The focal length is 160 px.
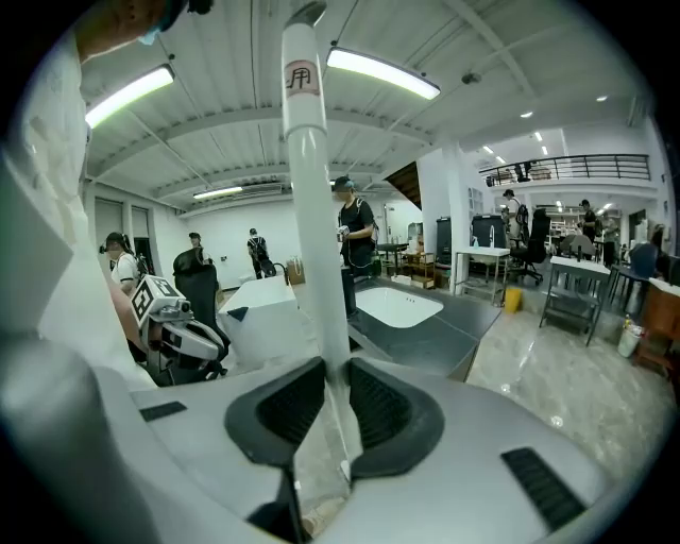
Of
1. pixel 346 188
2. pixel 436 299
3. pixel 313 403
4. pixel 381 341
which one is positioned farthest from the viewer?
pixel 346 188

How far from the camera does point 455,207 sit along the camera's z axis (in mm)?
2128

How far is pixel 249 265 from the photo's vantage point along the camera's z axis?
13.089 ft

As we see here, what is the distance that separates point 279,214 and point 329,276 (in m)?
4.554

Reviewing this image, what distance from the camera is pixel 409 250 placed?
9.753 ft

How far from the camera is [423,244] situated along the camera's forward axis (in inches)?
127.57

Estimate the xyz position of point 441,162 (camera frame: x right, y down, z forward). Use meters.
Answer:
(1.943, -2.202, 2.393)

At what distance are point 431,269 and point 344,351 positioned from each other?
3.382 metres

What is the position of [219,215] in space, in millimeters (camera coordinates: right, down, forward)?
(-3159, -1623, 3495)

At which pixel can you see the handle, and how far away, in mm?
[309, 214], 79 mm

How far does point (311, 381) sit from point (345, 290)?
48.9 cm

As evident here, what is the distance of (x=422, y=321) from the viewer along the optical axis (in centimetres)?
49.0

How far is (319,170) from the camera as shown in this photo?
0.250 ft

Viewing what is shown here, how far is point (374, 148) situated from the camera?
2.616m

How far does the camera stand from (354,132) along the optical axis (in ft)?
6.847

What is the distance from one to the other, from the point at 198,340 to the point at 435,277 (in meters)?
3.396

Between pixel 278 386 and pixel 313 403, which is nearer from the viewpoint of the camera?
pixel 278 386

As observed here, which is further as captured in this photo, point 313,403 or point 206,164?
point 206,164
